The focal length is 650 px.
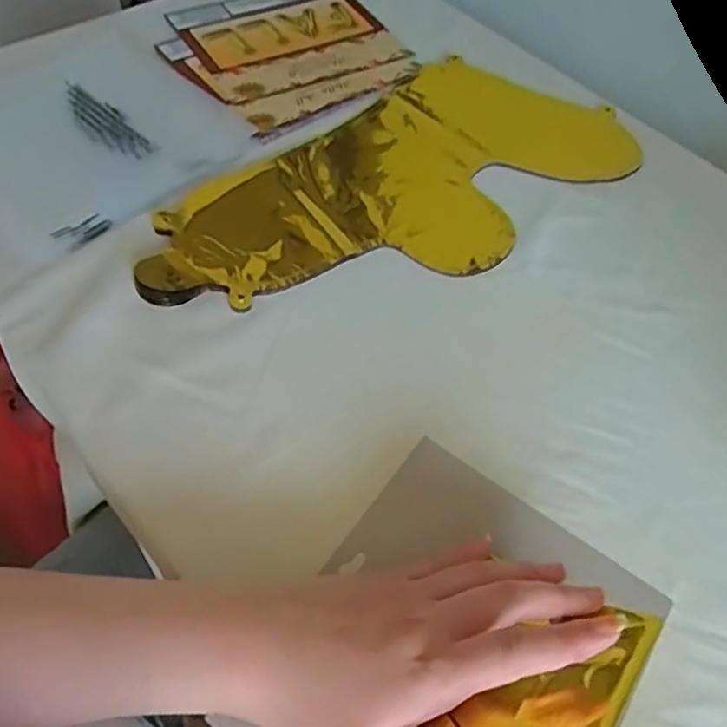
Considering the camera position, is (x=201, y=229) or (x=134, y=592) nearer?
(x=134, y=592)

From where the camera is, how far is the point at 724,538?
1.228 feet

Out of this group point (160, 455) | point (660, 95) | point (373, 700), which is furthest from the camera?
point (660, 95)

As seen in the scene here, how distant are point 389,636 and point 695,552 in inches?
7.66

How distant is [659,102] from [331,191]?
79.3 cm

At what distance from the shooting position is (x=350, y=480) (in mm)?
379

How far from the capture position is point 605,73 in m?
0.993

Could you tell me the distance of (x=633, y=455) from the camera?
404mm

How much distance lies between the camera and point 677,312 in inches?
18.68

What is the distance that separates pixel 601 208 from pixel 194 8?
433 mm

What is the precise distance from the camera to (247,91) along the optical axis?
566 mm

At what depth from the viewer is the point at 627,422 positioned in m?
0.418

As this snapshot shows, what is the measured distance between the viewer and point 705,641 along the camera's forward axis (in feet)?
1.124

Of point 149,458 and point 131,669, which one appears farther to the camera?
point 149,458

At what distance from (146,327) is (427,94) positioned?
358 millimetres

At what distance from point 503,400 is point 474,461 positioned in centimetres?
5.0

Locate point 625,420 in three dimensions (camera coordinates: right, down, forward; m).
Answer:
(0.169, 0.037, 0.418)

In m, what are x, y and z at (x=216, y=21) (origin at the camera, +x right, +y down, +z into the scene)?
(-0.142, -0.330, 0.624)

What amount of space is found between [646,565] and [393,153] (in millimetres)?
360

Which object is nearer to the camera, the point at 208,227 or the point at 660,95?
the point at 208,227

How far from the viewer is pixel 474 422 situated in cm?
40.9

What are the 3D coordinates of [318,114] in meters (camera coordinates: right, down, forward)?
(-0.039, -0.216, 0.564)

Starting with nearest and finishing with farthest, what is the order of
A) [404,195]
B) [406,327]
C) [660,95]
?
[406,327], [404,195], [660,95]
